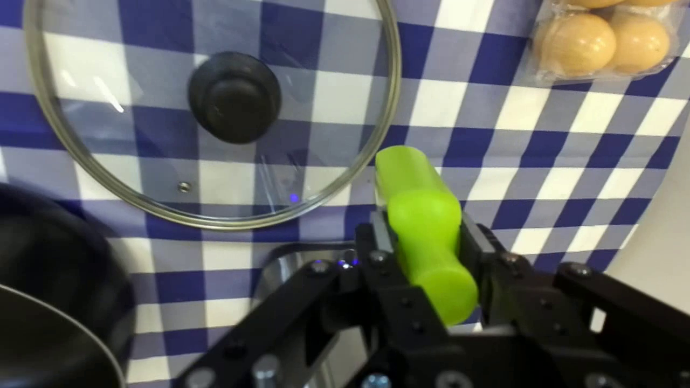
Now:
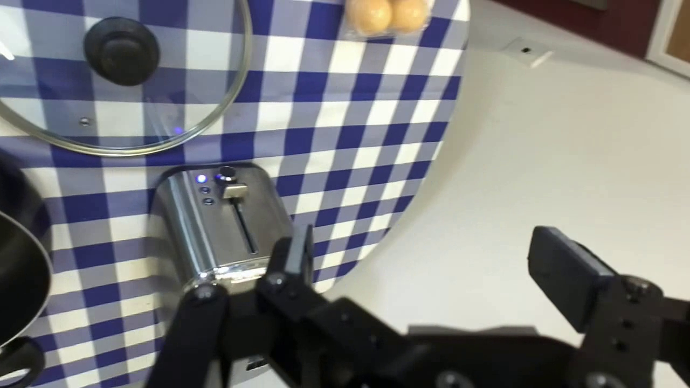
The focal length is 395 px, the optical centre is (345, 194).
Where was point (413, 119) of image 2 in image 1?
[601, 194]
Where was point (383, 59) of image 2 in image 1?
[572, 112]
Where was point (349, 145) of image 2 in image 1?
[509, 225]
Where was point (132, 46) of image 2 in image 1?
[247, 90]
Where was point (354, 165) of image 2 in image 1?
[513, 250]
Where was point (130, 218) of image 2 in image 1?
[229, 302]
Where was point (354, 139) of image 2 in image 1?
[517, 217]
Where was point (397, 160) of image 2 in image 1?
[570, 247]
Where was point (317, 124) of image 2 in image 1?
[470, 196]
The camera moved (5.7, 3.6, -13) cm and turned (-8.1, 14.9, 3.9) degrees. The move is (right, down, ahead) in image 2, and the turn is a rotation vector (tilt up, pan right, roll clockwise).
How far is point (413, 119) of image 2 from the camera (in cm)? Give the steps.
In image 1: (601, 194)
Lens distortion: small
Without the rotation = (601, 194) rotated by (8.1, -14.9, -3.9) degrees = (473, 128)
Disparity in x = 473 - 413 = 60 px
Pixels from centre = 473 - 345 = 128 px
Depth = (focal length × move right - pixels from centre × move ahead) / disparity = (395 × 5.7 - 128 × (-13)) / 60 = (2251.5 - (-1664)) / 60 = 3915.5 / 60 = 65.3 cm
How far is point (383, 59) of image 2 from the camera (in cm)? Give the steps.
In image 1: (572, 112)
Lens distortion: small
Without the rotation = (572, 112) rotated by (8.1, -14.9, -3.9) degrees = (449, 52)
Disparity in x = 449 - 383 = 66 px
Pixels from centre = 449 - 345 = 104 px
Depth = (focal length × move right - pixels from centre × move ahead) / disparity = (395 × 5.7 - 104 × (-13)) / 66 = (2251.5 - (-1352)) / 66 = 3603.5 / 66 = 54.6 cm
